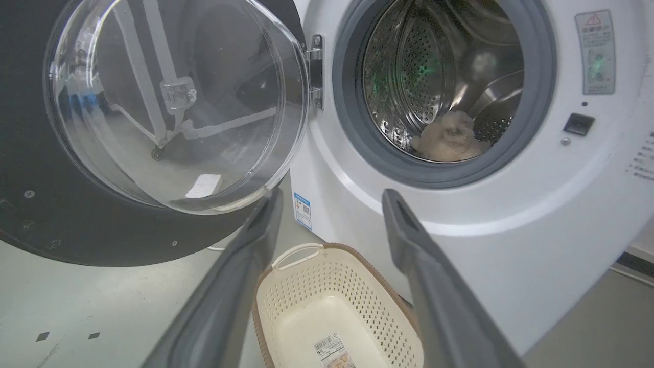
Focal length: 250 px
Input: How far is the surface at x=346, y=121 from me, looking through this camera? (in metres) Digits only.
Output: 0.507
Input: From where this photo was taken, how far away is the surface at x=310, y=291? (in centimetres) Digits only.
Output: 59.2
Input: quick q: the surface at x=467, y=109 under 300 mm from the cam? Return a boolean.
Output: false
